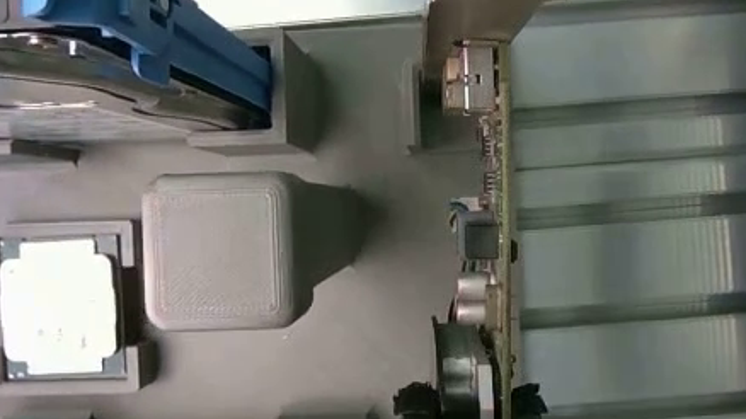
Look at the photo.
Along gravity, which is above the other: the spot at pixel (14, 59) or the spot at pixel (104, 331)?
The spot at pixel (14, 59).
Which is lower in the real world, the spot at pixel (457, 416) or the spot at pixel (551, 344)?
The spot at pixel (551, 344).
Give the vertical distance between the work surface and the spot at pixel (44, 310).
2.4cm.
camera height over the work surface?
26.6cm.
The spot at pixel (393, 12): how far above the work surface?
0.0cm.
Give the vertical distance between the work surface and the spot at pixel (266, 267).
14.7cm.
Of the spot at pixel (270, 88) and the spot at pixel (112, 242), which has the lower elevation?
The spot at pixel (112, 242).
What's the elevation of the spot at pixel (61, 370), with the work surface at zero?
2.2cm.
